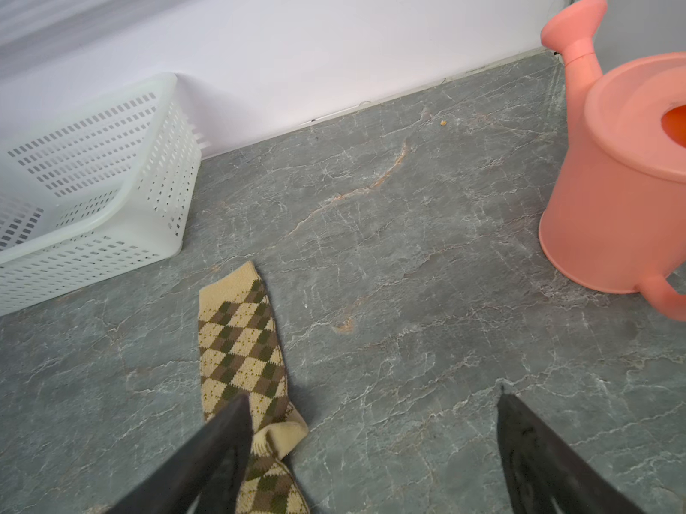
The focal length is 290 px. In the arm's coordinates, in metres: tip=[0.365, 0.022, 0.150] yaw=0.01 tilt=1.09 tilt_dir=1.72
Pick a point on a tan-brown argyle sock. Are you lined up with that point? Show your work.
Tan-brown argyle sock: pixel (242, 361)
Where the gripper would land, going straight down: (422, 441)
Error right in the picture: about -0.156 m
Error up in the picture: about 0.058 m
Picture right, in the arm's axes = (cos(yaw), sin(yaw)) = (cos(0.01), sin(0.01)) = (1.000, 0.010)
Picture up, in the arm's axes = (-sin(yaw), cos(yaw)) = (-0.010, 1.000)
Move = error right * picture right + error up * picture up = -0.156 * (1.000, 0.010) + 0.058 * (-0.010, 1.000) = (-0.157, 0.056) m
Goal = tip + move = (0.365, 0.022) + (-0.157, 0.056) = (0.208, 0.078) m
Distance to move = sqrt((-0.157)^2 + 0.056^2) = 0.167 m
Lined up (within 0.02 m)? 0.167 >= 0.02, so no
